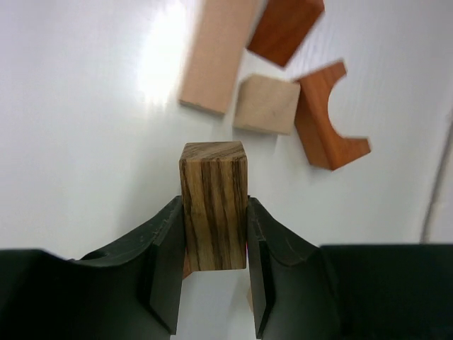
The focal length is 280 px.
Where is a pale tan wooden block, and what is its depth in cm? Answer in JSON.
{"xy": [266, 108], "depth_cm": 15.6}
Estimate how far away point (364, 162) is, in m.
0.202
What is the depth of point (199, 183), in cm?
12.4
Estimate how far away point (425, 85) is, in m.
0.202
